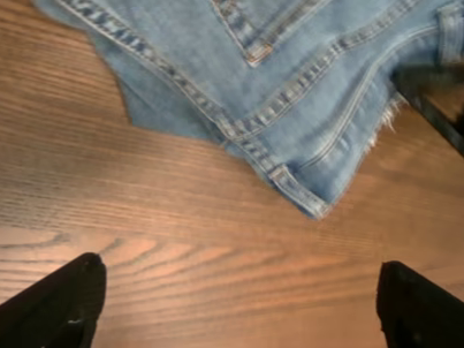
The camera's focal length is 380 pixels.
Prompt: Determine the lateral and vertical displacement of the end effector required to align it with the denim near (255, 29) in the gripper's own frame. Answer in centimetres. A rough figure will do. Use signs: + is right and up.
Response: 1, 3

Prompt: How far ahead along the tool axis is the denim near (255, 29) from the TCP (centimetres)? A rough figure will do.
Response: 18

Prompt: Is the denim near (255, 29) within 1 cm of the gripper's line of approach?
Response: no

